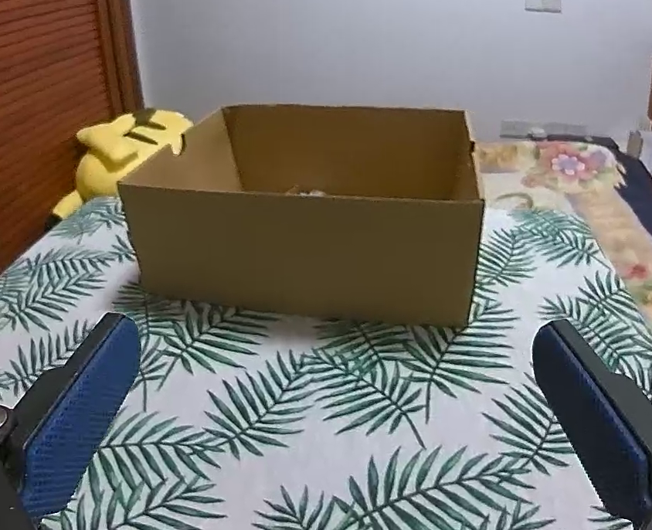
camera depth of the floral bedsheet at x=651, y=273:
81.8 cm
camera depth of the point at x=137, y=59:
212.2 cm
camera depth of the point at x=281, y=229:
37.1 cm
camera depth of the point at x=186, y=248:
40.7 cm
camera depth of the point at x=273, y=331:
41.3 cm
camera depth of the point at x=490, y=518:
25.1 cm
